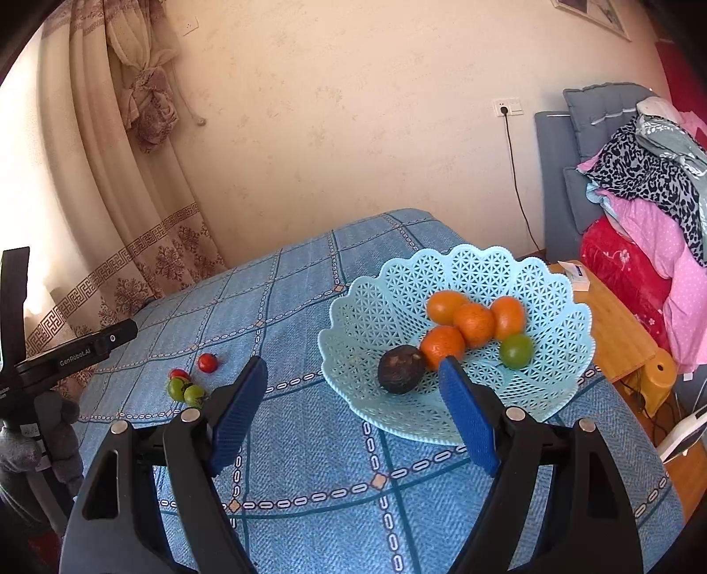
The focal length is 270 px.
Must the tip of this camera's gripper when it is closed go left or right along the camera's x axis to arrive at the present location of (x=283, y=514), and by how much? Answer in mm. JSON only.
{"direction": "left", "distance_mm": 52}

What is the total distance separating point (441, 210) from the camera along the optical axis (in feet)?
3.91

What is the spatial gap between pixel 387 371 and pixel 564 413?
0.14 m

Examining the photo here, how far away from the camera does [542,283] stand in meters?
0.20

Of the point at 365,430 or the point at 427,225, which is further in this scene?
the point at 427,225

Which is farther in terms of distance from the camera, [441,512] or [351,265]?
[351,265]

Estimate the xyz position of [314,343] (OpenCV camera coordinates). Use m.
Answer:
(-0.041, 0.061, 0.305)

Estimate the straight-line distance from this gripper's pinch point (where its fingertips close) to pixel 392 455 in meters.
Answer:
0.09

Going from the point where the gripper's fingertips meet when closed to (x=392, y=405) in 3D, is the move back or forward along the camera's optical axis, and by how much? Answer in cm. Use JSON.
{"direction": "forward", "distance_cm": 5.3}

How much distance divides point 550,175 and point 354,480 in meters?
1.50

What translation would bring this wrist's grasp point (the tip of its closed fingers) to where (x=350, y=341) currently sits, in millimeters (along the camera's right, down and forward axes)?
(-1, 8, 102)

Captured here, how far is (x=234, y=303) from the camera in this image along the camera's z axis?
445 mm

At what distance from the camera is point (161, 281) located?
2.617 feet

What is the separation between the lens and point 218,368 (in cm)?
32.1

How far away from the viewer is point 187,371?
33.3cm

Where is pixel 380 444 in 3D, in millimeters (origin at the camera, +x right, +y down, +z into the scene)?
(22, 115, 177)

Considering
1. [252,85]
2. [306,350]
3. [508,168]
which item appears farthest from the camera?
[508,168]

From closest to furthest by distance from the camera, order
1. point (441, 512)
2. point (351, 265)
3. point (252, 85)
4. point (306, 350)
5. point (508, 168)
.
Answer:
1. point (441, 512)
2. point (306, 350)
3. point (351, 265)
4. point (252, 85)
5. point (508, 168)

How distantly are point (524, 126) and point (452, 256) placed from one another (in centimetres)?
128.2

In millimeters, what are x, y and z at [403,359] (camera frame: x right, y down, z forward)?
(39, 51, 192)

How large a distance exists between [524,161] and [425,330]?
1324mm

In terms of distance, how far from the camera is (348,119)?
971mm

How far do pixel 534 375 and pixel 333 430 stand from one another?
167mm

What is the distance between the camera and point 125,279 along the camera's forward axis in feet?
2.01

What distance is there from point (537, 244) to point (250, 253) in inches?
61.74

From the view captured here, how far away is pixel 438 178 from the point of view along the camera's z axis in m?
1.11

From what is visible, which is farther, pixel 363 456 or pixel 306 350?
pixel 306 350
